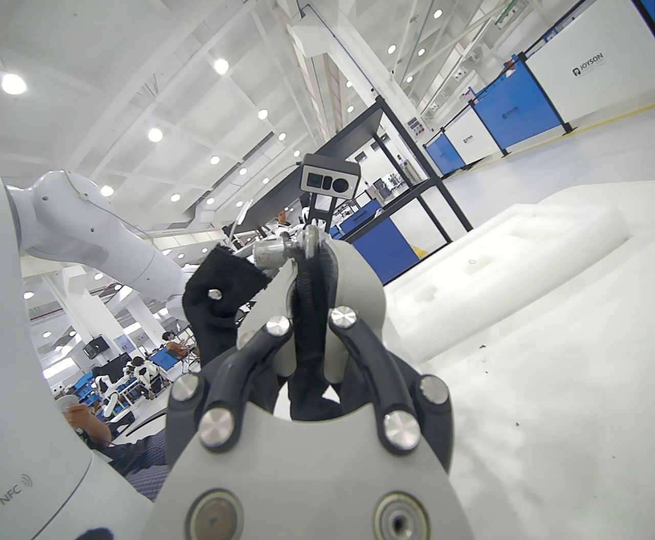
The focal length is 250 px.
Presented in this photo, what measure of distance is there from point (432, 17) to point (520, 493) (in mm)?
7379

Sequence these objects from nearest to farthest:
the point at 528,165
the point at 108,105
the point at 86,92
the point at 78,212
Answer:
the point at 78,212, the point at 528,165, the point at 86,92, the point at 108,105

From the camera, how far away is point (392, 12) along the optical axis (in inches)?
165.79

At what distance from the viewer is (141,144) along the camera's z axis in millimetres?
4304

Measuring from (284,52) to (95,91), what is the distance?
10.058 feet

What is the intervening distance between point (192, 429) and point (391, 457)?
0.164 ft

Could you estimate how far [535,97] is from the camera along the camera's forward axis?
257.5 cm

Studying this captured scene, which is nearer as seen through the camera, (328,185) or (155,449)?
(328,185)

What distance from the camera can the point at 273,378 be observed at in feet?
0.279

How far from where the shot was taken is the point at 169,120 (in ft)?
14.006

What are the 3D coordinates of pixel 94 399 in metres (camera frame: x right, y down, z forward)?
(-3.698, 2.395, 3.960)

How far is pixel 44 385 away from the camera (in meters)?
0.270

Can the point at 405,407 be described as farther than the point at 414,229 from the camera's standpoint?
No

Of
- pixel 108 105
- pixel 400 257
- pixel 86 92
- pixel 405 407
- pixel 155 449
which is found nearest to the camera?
pixel 405 407

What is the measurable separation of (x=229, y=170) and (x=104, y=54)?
342.4cm

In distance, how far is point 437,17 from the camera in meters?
4.796

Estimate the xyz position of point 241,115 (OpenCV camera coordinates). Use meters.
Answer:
(-1.513, -3.019, 5.103)

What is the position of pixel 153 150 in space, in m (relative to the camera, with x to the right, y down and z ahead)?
(-2.992, -2.037, 4.532)

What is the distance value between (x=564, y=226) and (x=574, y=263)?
0.175ft

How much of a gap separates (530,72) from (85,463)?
413.9 cm

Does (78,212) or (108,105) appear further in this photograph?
(108,105)

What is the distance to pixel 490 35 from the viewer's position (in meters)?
4.355

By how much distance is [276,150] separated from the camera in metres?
6.299
